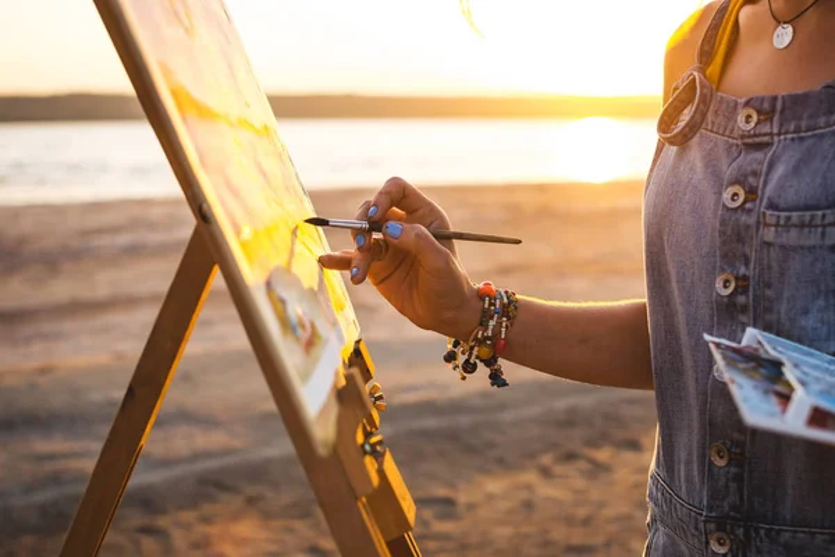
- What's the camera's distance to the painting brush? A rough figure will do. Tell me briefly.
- Approximately 105 centimetres.
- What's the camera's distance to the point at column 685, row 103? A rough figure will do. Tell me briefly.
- Approximately 91 centimetres.
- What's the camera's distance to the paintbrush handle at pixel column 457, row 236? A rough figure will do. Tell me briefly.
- Approximately 107 centimetres.
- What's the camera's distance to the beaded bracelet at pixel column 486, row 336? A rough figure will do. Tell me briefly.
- Approximately 104 centimetres.
